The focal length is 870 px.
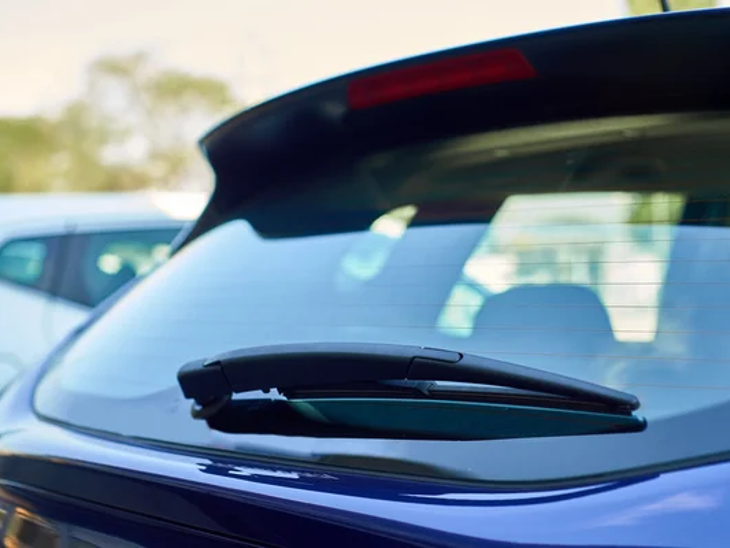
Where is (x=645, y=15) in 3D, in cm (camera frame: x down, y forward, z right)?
(-36, 123, 40)

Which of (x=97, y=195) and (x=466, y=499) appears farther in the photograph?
(x=97, y=195)

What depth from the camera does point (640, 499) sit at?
91 centimetres

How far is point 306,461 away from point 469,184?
64 cm

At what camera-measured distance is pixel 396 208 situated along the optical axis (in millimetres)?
1619

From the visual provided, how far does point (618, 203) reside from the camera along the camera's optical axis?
1356 millimetres

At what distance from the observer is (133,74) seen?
43.4 meters

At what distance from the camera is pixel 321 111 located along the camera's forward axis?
63.3 inches

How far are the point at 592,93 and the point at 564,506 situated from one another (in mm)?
759

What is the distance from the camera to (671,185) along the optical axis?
4.38 feet

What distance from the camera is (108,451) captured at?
1322 millimetres

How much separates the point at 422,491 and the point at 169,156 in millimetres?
44347

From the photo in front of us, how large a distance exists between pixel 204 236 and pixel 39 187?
41.1 m

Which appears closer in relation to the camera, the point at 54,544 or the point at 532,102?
the point at 54,544

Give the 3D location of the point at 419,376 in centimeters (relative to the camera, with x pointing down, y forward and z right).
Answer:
(13, 115, 7)

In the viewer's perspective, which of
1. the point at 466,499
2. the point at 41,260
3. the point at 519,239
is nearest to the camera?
the point at 466,499

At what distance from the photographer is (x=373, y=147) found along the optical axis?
5.53 feet

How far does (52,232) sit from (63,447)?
11.6 ft

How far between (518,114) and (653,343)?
51 cm

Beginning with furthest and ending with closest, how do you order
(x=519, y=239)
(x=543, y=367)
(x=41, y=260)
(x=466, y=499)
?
(x=41, y=260) > (x=519, y=239) > (x=543, y=367) > (x=466, y=499)

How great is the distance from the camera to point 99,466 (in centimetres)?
126

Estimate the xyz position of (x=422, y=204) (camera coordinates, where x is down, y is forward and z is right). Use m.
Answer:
(-0.13, 1.59, 0.11)

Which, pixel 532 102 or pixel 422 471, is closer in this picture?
pixel 422 471
